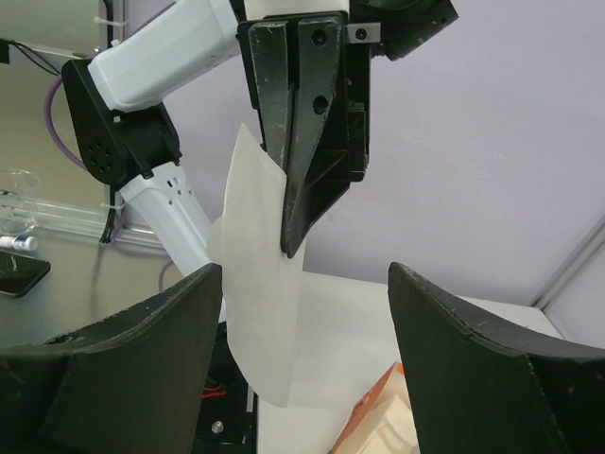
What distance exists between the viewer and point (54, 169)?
668mm

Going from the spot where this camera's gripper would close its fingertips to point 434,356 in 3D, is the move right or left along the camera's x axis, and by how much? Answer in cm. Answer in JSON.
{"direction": "right", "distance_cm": 3.4}

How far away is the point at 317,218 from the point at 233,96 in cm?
47.4

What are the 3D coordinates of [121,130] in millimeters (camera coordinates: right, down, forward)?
(-190, -101, 376)

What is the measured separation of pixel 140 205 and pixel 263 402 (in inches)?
12.52

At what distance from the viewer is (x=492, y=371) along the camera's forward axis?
0.214 feet

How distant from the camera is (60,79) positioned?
1.387 ft

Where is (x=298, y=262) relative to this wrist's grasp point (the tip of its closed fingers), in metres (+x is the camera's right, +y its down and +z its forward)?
(-0.004, 0.002, 0.066)

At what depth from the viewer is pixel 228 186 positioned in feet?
0.497

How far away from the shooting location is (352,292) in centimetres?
76.2

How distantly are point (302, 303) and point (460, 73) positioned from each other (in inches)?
19.42

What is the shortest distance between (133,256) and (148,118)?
0.366 m

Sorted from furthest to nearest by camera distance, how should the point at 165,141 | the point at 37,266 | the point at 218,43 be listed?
the point at 37,266
the point at 165,141
the point at 218,43

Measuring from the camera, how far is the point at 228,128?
0.654 meters

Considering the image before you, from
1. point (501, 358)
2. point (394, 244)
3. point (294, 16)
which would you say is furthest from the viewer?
point (394, 244)

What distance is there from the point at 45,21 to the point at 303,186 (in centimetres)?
57.7

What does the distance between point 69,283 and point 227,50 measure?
48.5 centimetres

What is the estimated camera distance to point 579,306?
0.849 m

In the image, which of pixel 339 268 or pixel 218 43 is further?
pixel 339 268

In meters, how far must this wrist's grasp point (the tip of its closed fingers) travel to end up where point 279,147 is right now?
0.078

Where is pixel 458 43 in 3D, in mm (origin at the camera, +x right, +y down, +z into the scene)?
(248, -305, 599)

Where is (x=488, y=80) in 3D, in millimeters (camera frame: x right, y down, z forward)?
(315, -257, 634)

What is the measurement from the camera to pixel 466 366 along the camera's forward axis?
0.250ft

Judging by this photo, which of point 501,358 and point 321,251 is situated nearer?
point 501,358

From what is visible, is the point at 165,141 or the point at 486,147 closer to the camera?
the point at 165,141

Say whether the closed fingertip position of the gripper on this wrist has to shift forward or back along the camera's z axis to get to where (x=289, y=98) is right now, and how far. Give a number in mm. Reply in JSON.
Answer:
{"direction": "forward", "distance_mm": 49}

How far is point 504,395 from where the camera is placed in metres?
0.062
